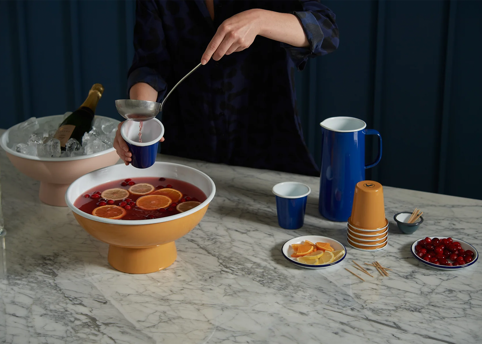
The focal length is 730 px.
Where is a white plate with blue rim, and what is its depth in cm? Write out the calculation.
Position in the image: (314, 240)
Opposite edges: (281, 250), (346, 250)
Apparent size = 346 − 281 = 65 px
True size ≈ 14.1 cm
Distance from the camera = focal length × true size ÷ apparent size = 730 × 14.1 ÷ 65 = 158.4 cm
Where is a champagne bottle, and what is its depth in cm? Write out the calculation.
Position in the image: (80, 118)
Opposite edges: (60, 148), (103, 86)
Apparent size = √((103 − 60)² + (148 − 86)²) = 75 px
True size ≈ 20.2 cm
Distance from the camera = focal length × true size ÷ apparent size = 730 × 20.2 ÷ 75 = 196.6 cm
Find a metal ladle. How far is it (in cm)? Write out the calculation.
Position in the image: (143, 106)
Opposite edges: (122, 116), (200, 64)
Apparent size = √((200 − 122)² + (116 − 64)²) = 94 px
True size ≈ 20.4 cm
Distance from the camera = focal length × true size ÷ apparent size = 730 × 20.4 ÷ 94 = 158.4 cm
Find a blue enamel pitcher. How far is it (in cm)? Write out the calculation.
Position in the image: (342, 164)
Opposite edges: (333, 220), (351, 117)
Apparent size = √((351 − 333)² + (220 − 117)²) = 105 px
True size ≈ 24.1 cm
Distance from the camera = focal length × true size ÷ apparent size = 730 × 24.1 ÷ 105 = 167.6 cm
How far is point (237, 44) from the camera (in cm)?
159.7
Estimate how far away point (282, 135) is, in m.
2.090
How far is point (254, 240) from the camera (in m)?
1.623
